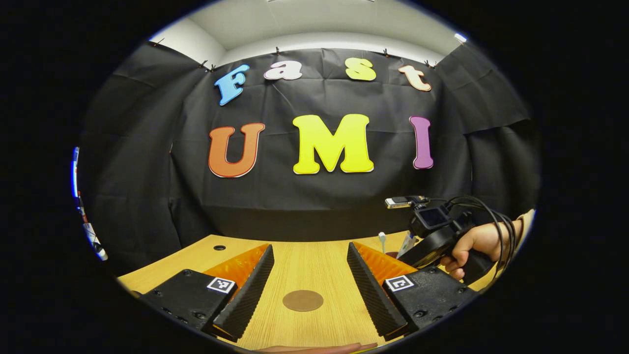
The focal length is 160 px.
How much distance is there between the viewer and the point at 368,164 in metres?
0.639

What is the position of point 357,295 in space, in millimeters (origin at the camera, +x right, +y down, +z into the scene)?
(103, 298, 257)

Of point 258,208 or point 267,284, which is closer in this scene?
point 267,284

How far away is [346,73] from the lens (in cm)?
64.9

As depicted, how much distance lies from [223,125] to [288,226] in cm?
61.5

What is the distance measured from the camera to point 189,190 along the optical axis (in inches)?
22.16

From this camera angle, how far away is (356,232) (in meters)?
0.625

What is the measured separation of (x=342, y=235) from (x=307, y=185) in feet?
0.934

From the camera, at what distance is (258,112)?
2.120 feet

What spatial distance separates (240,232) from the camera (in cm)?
60.5

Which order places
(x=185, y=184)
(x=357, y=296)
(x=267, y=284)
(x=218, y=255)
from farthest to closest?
(x=185, y=184)
(x=218, y=255)
(x=267, y=284)
(x=357, y=296)

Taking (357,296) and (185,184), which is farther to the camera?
(185,184)

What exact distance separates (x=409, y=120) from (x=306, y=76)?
585 millimetres

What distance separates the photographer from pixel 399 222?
63.2 cm

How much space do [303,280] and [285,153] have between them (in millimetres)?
534

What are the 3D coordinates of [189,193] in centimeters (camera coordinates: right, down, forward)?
(-57.3, 6.6, 56.5)

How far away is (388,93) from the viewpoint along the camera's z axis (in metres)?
0.641

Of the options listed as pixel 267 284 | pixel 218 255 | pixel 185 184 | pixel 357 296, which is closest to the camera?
pixel 357 296

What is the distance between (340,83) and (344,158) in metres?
0.461

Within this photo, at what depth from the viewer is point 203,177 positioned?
60.6 centimetres

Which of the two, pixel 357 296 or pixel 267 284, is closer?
pixel 357 296

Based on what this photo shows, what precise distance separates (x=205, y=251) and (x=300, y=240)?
390 millimetres

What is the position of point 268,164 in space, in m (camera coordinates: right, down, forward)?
(-0.182, -0.075, 0.632)
